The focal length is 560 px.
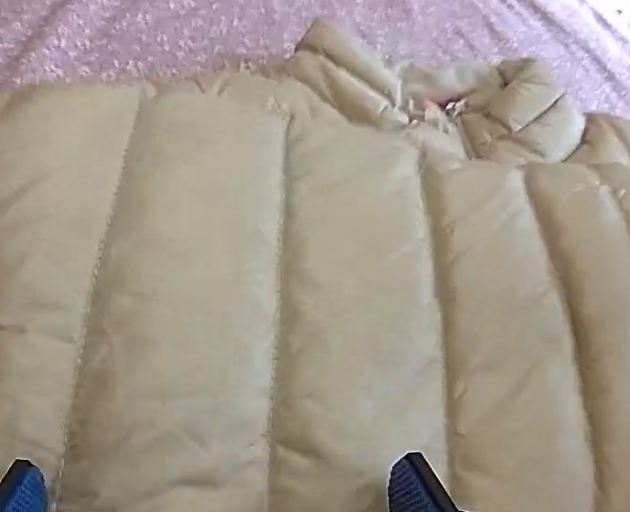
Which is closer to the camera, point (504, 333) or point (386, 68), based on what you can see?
point (504, 333)

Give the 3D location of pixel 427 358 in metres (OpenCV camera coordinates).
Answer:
(0.032, 0.028, 0.153)

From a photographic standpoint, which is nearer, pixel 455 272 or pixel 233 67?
pixel 455 272

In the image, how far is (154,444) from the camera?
121 millimetres

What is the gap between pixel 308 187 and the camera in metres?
0.17

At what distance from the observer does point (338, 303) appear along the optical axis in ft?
0.51

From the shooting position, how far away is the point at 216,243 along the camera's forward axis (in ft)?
0.50

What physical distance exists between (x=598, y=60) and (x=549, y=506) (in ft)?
1.77

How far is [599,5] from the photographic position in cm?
79.8

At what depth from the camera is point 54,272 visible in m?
0.14

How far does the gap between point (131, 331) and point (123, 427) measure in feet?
0.08

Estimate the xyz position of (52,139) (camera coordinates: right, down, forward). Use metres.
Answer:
(-0.079, -0.038, 0.158)

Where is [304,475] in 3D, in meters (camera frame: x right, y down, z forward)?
(-0.001, 0.053, 0.128)

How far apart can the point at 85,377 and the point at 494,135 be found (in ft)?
0.84

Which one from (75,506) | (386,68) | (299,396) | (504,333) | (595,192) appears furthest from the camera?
(386,68)

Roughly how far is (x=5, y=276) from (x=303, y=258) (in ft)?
0.27

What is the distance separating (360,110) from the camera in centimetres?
27.6

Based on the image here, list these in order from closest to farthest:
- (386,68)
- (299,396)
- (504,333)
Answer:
(299,396)
(504,333)
(386,68)

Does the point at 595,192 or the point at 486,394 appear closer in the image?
the point at 486,394

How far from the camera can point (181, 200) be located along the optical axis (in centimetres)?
15.7

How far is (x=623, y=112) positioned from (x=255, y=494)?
47.5 centimetres

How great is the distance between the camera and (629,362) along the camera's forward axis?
0.17 metres

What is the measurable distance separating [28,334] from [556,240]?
16.8cm
